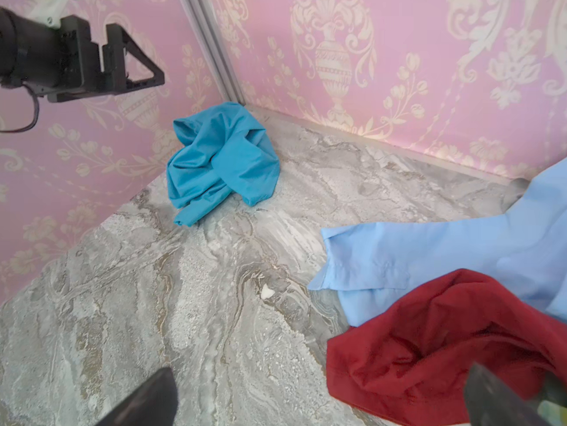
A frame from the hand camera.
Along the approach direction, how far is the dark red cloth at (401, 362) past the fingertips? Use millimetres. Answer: 137
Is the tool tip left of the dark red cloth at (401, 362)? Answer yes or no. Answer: Yes
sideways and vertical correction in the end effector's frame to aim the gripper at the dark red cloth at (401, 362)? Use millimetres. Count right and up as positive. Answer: (86, -167)
